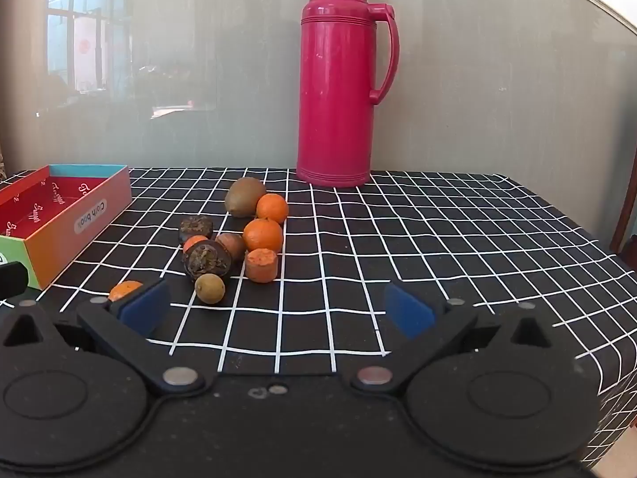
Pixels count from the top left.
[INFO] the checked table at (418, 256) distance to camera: 0.339 meters
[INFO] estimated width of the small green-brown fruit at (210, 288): 0.025 meters
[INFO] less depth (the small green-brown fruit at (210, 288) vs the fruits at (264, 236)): the small green-brown fruit
